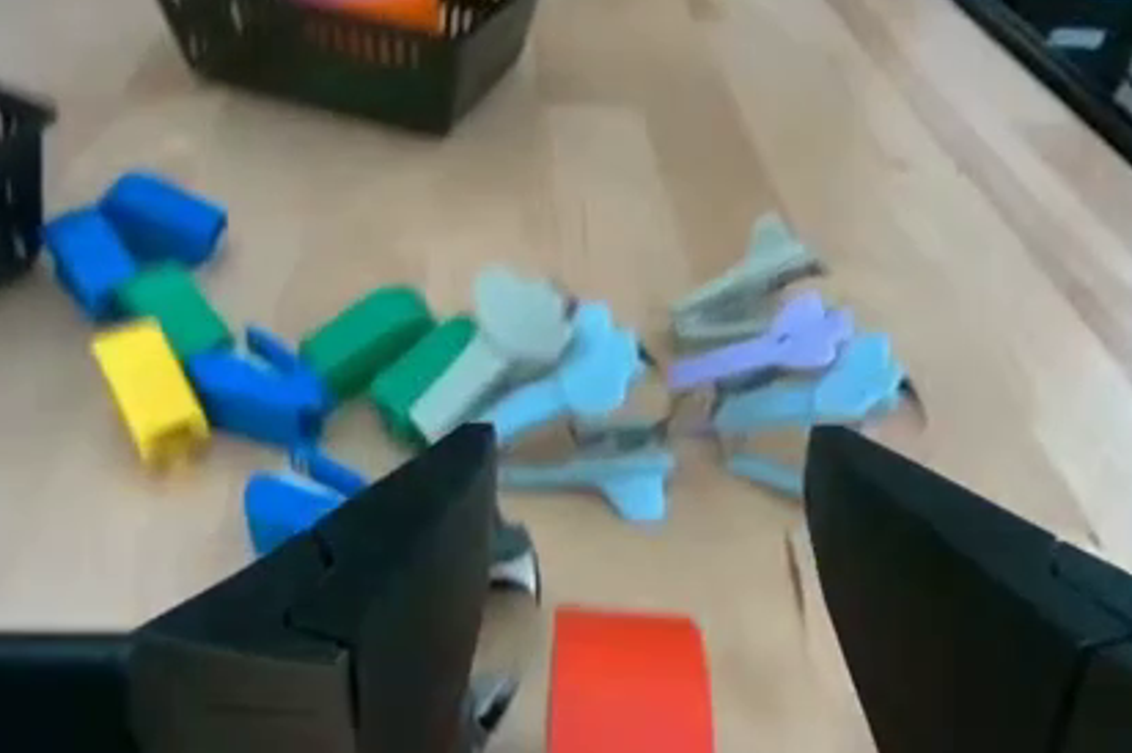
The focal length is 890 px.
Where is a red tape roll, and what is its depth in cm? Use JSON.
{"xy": [627, 726], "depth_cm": 13.5}
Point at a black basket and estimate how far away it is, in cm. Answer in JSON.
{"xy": [292, 50], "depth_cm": 37.2}
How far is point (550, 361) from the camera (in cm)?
23.6
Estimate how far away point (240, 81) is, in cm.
39.5
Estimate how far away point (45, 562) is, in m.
0.21
